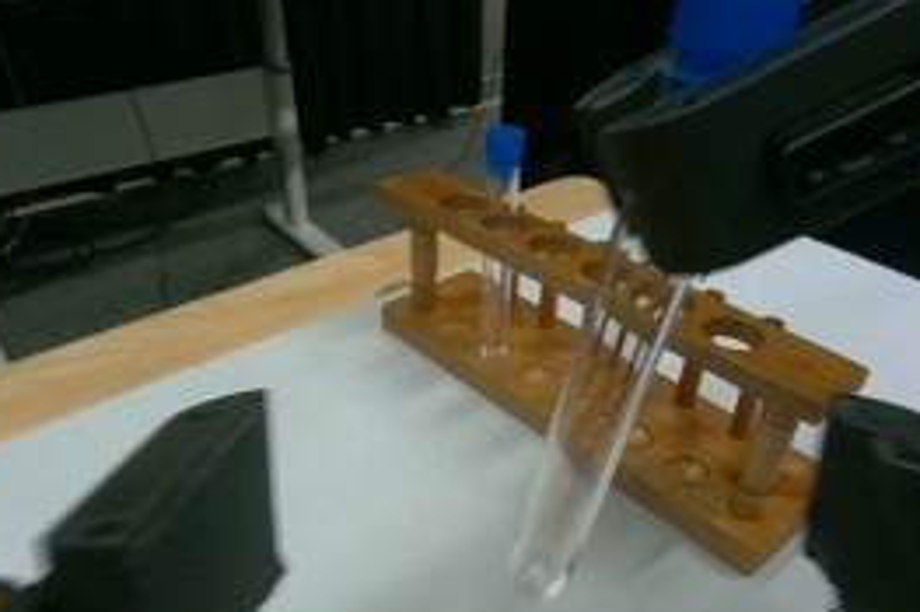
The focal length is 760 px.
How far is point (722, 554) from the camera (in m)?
0.304
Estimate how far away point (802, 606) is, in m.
0.288
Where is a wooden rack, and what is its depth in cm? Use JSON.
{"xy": [711, 470], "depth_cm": 32.5}
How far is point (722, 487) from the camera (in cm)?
31.8
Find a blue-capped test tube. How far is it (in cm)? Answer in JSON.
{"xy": [505, 138], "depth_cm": 32.4}
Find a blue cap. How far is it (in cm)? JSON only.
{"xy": [725, 26], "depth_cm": 9.9}
